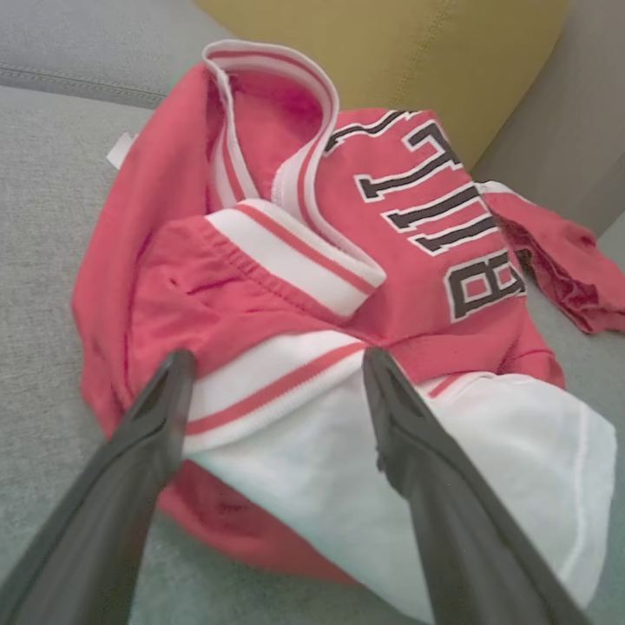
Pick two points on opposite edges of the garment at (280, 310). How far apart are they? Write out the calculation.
Real size ≈ 19.5 cm
Edges: (93, 236), (615, 444)
Size in the image = √((615 - 93)² + (444 - 236)²) = 562 px
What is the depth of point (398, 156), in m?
0.189
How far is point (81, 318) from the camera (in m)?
0.125
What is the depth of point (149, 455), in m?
0.075
